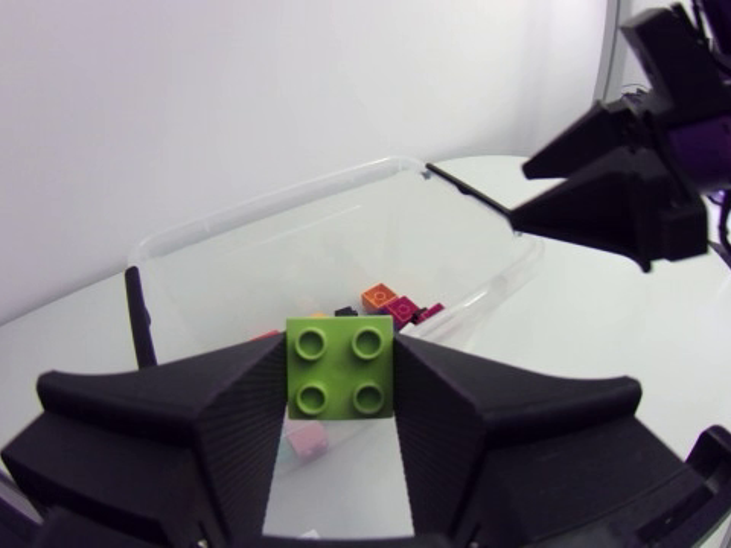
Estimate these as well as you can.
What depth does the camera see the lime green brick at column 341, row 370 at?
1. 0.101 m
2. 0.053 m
1
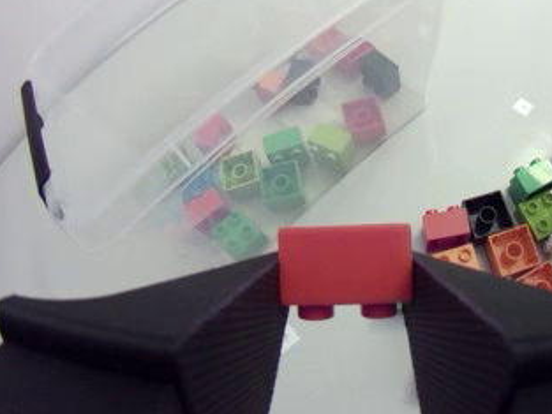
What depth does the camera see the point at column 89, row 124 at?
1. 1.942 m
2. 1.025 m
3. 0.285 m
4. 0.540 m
3
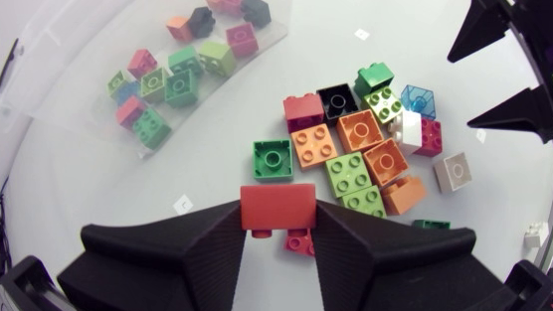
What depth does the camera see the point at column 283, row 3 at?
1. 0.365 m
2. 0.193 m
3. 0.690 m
2
